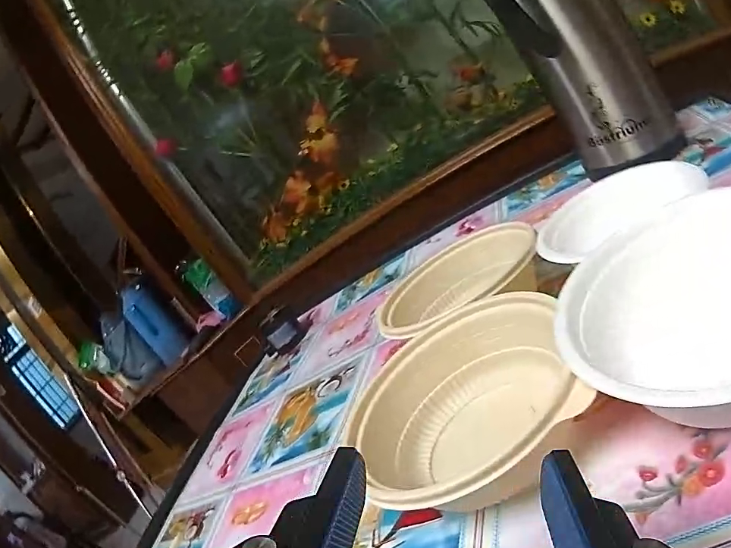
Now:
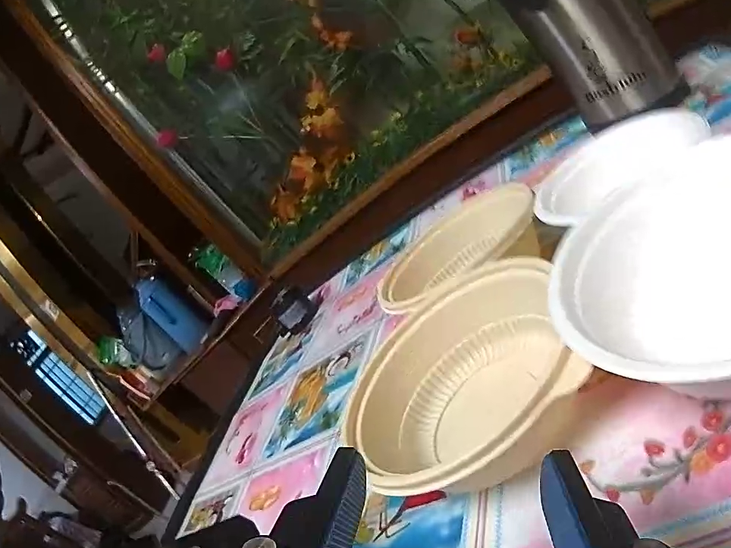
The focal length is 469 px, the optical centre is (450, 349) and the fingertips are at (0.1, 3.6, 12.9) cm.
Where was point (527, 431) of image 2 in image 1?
[526, 455]
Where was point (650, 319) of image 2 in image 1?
[645, 352]
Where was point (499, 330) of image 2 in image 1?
[497, 360]
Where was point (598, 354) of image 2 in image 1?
[600, 379]
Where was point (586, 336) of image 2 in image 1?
[589, 362]
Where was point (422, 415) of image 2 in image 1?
[419, 438]
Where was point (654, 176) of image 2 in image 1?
[657, 219]
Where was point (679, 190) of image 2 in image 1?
[679, 235]
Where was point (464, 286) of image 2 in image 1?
[465, 316]
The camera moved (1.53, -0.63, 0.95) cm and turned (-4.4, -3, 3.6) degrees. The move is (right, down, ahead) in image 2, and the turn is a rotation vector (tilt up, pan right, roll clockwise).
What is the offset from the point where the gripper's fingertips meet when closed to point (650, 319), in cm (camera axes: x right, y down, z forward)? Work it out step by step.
Same point in image 1: (645, 352)
Lens distortion: small
With the camera's turn undone = (645, 352) rotated by (4.4, 3, -3.6) degrees = (674, 302)
Parallax in x = 674 - 650 = 24 px
Pixels from centre = 674 - 450 = 224 px
Depth = (focal length * move right - pixels from centre * move ahead) / parallax = (469 * 1.53 - 224 * 0.95) / 24 = (717.57 - 212.8) / 24 = 504.77 / 24 = 21.0 cm
Right of the camera ~ 9.6 cm
Down from the camera ~ -1.4 cm
From the fingertips = (right, down, depth) - fingertips = (9.6, -1.4, 21.0) - (0.1, 3.6, 12.9) = (9.5, -5.0, 8.1) cm
If I closed now, would that point be between the fingertips? no
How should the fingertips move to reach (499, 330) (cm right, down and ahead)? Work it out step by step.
Same point in image 1: (497, 360)
Lens distortion: small
With the camera's turn undone = (497, 360) rotated by (4.4, 3, -3.6) degrees = (522, 320)
Parallax in x = 522 - 499 = 23 px
Pixels from centre = 522 - 450 = 72 px
Depth = (focal length * move right - pixels from centre * move ahead) / parallax = (469 * 1.53 - 72 * 0.95) / 23 = (717.57 - 68.4) / 23 = 649.17 / 23 = 28.2 cm
Right of the camera = (x - centre x) * depth / focal length = (499 - 450) * 28.2 / 469 = 2.9 cm
Down from the camera = (y - centre y) * depth / focal length = (330 - 349) * 28.2 / 469 = -1.1 cm
From the fingertips = (right, down, depth) - fingertips = (2.9, -1.1, 28.2) - (0.1, 3.6, 12.9) = (2.8, -4.7, 15.3) cm
If I closed now, would that point be between the fingertips? no
